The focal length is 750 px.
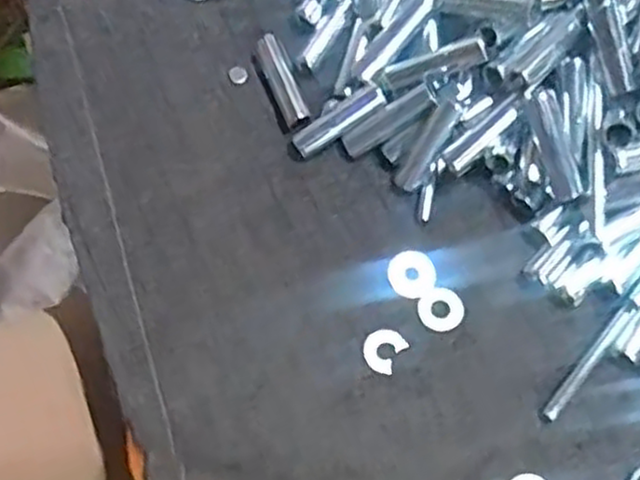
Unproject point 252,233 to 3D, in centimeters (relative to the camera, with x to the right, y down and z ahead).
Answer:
(-2.9, -0.2, 32.2)

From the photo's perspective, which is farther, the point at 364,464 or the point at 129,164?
the point at 129,164

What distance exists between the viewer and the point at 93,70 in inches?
13.03

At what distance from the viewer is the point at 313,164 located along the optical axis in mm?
332

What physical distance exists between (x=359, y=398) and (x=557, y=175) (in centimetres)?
12.4

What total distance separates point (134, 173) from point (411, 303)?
13.3cm

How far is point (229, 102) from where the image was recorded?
1.126 ft

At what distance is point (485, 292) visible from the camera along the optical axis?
0.32 metres

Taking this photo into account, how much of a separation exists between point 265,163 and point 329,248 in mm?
48

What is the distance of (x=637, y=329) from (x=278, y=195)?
0.16 metres

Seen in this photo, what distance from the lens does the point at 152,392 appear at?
0.971 feet

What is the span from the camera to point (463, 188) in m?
0.33

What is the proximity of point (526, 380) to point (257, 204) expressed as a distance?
5.33 inches

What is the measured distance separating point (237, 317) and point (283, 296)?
0.071ft

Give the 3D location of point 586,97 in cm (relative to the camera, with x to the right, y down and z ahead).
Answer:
(10.9, -5.8, 31.4)

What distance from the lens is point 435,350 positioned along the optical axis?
31.0 centimetres

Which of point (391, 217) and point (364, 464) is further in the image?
point (391, 217)

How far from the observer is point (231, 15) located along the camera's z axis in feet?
1.15

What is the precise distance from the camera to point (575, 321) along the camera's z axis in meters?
0.31

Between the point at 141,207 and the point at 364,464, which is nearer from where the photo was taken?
the point at 364,464

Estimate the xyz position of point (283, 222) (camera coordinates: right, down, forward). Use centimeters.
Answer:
(-1.6, -0.7, 32.5)
